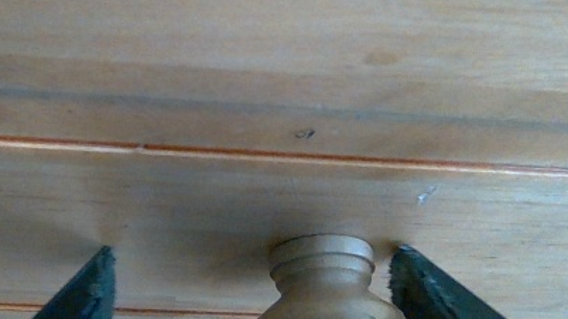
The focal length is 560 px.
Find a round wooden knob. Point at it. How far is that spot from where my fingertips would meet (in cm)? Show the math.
Where the fingertips would meet: at (245, 260), depth ≈ 10.0 cm
Round wooden knob: at (327, 309), depth ≈ 8.8 cm
Forward = object depth − fingertip depth = 8.8 − 10.0 = -1.2 cm
Right of the fingertips ≈ 1.2 cm
Down from the fingertips ≈ 0.5 cm
Straight-line distance = √(forward² + right² + down²) = √((-1.2)² + 1.2² + 0.5²) = 1.8 cm
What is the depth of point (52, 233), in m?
0.093
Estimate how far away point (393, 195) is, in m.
0.082
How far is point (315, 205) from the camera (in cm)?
8.3
